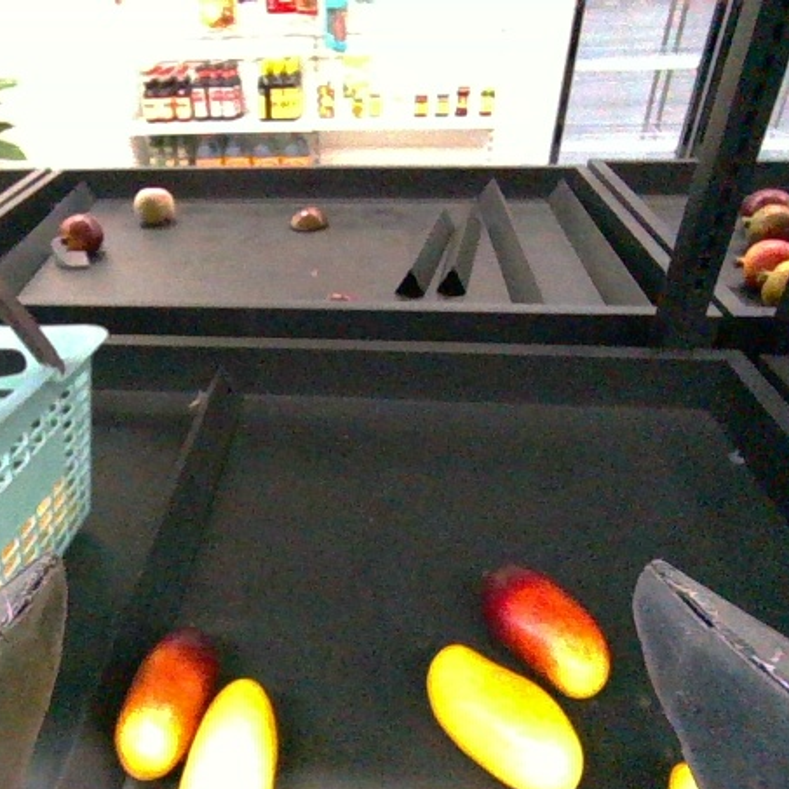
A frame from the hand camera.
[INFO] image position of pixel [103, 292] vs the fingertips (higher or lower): higher
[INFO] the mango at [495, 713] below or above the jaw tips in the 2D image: below
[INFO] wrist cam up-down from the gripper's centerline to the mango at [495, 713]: 331 millimetres down
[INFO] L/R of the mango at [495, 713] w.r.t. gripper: right
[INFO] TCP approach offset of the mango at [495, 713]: 230 millimetres
